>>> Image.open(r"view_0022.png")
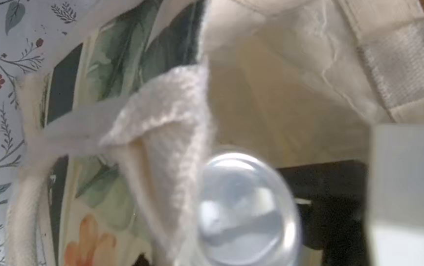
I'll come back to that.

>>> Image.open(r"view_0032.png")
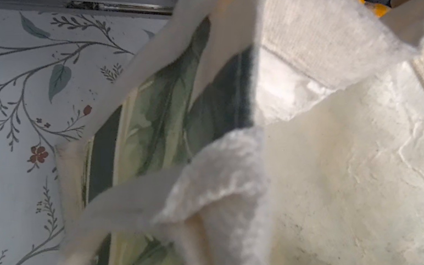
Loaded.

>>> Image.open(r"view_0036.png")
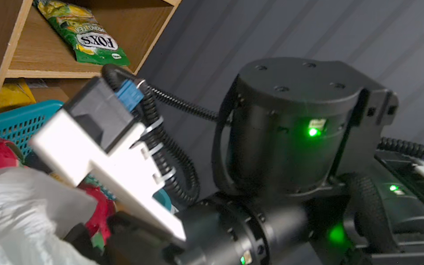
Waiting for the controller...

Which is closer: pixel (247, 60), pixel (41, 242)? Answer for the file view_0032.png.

pixel (247, 60)

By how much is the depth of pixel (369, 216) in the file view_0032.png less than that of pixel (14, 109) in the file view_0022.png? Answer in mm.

61

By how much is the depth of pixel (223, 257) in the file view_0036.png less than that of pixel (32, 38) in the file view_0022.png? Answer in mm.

118

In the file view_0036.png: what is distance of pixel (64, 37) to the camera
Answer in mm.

481

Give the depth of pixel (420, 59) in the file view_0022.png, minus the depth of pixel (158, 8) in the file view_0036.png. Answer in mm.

-415

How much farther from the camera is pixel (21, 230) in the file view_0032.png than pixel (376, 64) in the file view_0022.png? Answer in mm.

109

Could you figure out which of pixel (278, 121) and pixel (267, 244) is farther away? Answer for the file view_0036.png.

pixel (267, 244)

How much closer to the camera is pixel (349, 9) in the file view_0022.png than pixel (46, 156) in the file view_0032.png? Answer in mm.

141

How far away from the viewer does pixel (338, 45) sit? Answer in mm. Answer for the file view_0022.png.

161

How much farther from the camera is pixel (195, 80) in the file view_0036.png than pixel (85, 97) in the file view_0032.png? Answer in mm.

357

